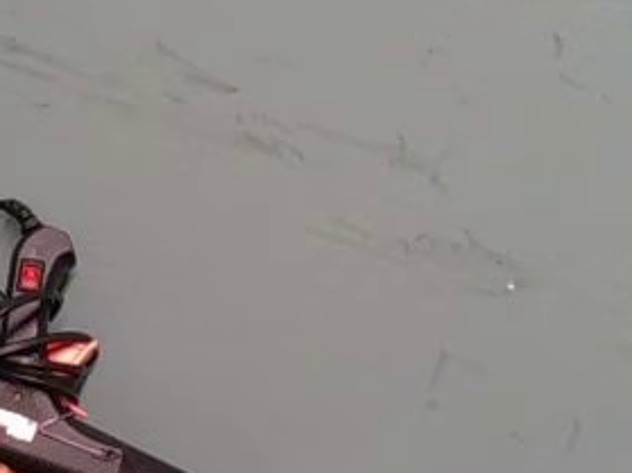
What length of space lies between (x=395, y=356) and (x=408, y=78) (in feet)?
0.382

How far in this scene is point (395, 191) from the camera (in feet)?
1.250

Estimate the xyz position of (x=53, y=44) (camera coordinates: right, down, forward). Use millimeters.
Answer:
(-114, -84, 390)

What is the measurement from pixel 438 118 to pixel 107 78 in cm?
14.0

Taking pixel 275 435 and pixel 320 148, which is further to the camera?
pixel 275 435

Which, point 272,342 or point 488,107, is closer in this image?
point 488,107

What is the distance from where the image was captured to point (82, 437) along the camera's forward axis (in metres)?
0.375

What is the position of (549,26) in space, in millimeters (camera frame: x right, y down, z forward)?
(83, -76, 360)

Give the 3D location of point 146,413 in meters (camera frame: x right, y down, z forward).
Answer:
(-0.082, 0.086, 0.425)

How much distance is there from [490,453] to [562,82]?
0.517 ft

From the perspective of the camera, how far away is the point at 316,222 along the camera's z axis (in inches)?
15.30

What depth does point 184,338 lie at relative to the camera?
1.350ft

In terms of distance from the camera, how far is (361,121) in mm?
377

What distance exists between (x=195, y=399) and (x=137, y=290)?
5.9cm

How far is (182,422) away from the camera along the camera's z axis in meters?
0.423

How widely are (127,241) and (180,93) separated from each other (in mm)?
70

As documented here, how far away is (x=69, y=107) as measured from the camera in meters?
0.395

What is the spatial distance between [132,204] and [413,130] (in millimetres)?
125

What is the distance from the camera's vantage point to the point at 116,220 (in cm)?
40.3

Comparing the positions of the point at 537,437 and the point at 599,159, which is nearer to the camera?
the point at 599,159

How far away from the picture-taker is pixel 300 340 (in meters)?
0.402
